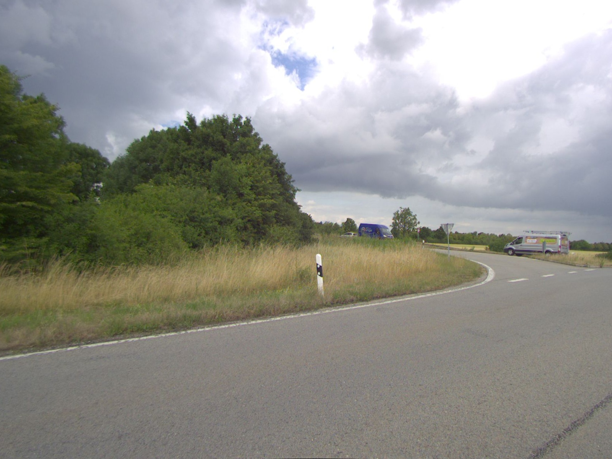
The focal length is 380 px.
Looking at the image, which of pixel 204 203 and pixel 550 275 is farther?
pixel 204 203

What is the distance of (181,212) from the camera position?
60.7 ft

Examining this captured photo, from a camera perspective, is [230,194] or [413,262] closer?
[413,262]

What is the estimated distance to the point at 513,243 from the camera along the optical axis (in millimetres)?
39482

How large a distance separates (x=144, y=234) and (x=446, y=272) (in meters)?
11.9

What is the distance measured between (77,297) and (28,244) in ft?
17.0

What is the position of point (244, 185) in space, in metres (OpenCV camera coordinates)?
(-3.85, -2.66, 23.92)

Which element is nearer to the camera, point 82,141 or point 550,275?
point 550,275

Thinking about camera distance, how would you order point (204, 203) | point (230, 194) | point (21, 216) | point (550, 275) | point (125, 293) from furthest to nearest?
point (230, 194) > point (204, 203) > point (550, 275) > point (21, 216) > point (125, 293)

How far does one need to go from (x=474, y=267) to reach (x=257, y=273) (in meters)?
12.0

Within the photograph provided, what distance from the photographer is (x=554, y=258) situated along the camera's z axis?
79.5ft

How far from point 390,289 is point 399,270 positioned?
514 centimetres

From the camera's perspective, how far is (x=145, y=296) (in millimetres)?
7724

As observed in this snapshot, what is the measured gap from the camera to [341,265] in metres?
12.8

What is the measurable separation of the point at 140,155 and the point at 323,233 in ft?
64.6

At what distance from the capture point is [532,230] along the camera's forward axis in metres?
38.0

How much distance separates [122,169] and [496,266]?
27063 millimetres

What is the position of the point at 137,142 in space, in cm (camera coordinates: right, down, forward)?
(-1350, -675, 3079)

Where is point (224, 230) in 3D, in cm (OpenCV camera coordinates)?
(-425, 6, 1982)

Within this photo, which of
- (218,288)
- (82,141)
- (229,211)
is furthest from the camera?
(82,141)

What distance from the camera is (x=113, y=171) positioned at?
30309 millimetres

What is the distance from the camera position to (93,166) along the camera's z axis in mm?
37401

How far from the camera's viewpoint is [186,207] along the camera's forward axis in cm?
1899
